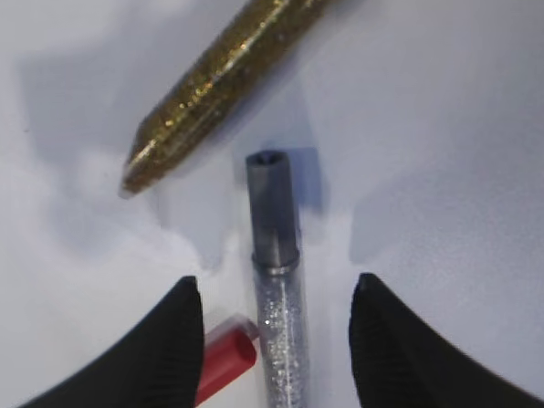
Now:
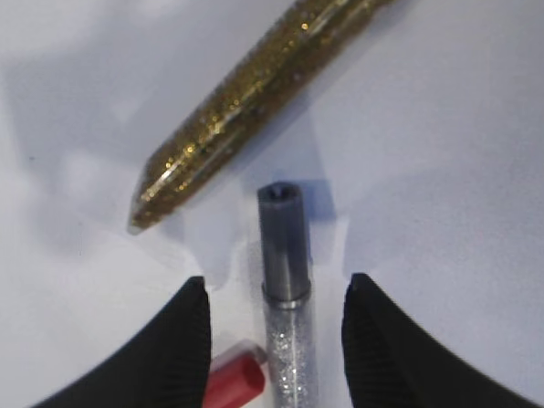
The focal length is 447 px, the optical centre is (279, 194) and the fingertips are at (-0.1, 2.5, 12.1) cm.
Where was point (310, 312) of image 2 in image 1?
[299, 280]
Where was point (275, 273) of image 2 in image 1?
[263, 239]
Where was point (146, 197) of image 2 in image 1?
[137, 161]
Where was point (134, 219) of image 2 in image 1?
[125, 183]
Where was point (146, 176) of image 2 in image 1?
[137, 140]
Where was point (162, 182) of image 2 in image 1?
[153, 145]
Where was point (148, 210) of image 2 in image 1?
[139, 173]
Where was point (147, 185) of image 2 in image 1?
[138, 149]
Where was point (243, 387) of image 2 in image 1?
[235, 359]
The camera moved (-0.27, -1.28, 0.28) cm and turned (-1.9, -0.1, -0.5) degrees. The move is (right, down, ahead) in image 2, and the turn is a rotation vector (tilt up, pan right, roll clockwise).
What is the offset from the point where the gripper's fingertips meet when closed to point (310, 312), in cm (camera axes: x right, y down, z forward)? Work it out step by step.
Same point in image 1: (299, 280)
Lens distortion: small
Corrected for the turn = (299, 280) rotated by (1.9, 0.1, 0.5) degrees = (299, 265)
Shift in y = 265 - 312 = -47 px
Pixels from centre = 265 - 194 = 71 px
Depth = (focal length * move down - pixels from centre * move ahead) / shift = (447 * (-1.28) - 71 * 0.28) / (-47) = (-572.16 - 19.88) / (-47) = -592.04 / (-47) = 12.6 cm
Right of the camera = (x - centre x) * depth / focal length = (310 - 279) * 12.6 / 447 = 0.9 cm
Down from the camera = (y - centre y) * depth / focal length = (312 - 194) * 12.6 / 447 = 3.3 cm
Offset = (right, down, depth) - fingertips = (0.9, 3.3, 12.6) - (-0.1, 2.5, 12.1) = (1.0, 0.8, 0.5) cm
Would the fingertips close on that exact spot? yes
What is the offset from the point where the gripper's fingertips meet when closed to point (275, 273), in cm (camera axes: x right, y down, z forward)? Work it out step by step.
Same point in image 1: (263, 239)
Lens distortion: small
Corrected for the turn = (263, 239) rotated by (1.9, 0.1, 0.5) degrees = (263, 224)
Shift in y = 224 - 273 = -49 px
Pixels from centre = 224 - 194 = 30 px
Depth = (focal length * move down - pixels from centre * move ahead) / shift = (447 * (-1.28) - 30 * 0.28) / (-49) = (-572.16 - 8.4) / (-49) = -580.56 / (-49) = 11.8 cm
Right of the camera = (x - centre x) * depth / focal length = (275 - 279) * 11.8 / 447 = -0.1 cm
Down from the camera = (y - centre y) * depth / focal length = (273 - 194) * 11.8 / 447 = 2.1 cm
Offset = (right, down, depth) - fingertips = (-0.1, 2.1, 11.8) - (-0.1, 2.5, 12.1) = (0.0, -0.4, -0.3) cm
Would the fingertips close on that exact spot? yes
